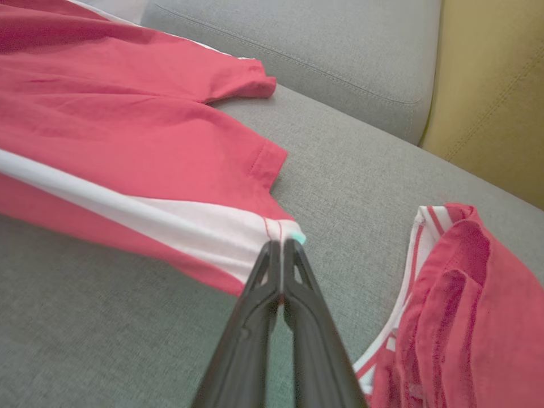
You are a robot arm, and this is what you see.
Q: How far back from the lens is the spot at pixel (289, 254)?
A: 9.3 centimetres.
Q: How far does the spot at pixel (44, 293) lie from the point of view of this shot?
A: 14.4 centimetres.
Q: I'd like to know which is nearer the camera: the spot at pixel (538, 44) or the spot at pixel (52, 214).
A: The spot at pixel (52, 214).
